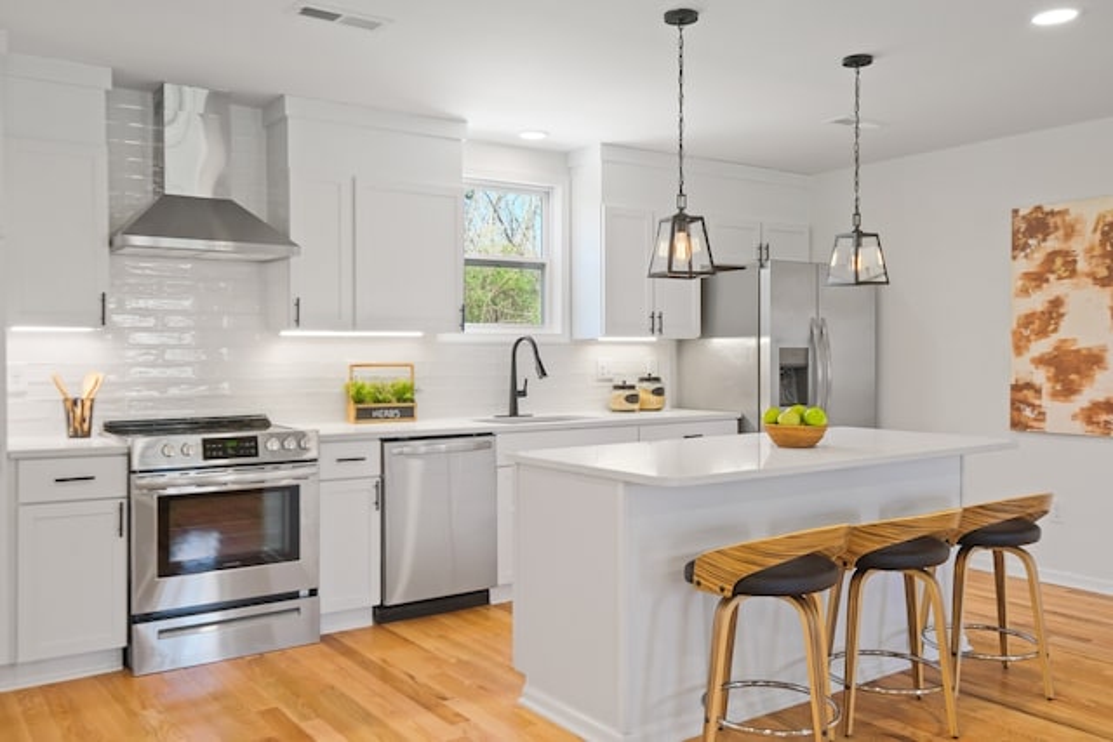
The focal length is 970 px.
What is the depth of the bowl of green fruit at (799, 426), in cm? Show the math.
Edges: (763, 426), (828, 426)
True size ≈ 24.9 cm
Size in pixels = 828 − 763 = 65 px
Depth = focal length × true size ÷ size in pixels = 970 × 24.9 ÷ 65 = 371.6 cm
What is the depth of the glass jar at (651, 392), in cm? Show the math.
Edges: (650, 373), (650, 411)
True size ≈ 24.1 cm
Size in pixels = 411 − 373 = 38 px
Depth = focal length × true size ÷ size in pixels = 970 × 24.1 ÷ 38 = 615.2 cm
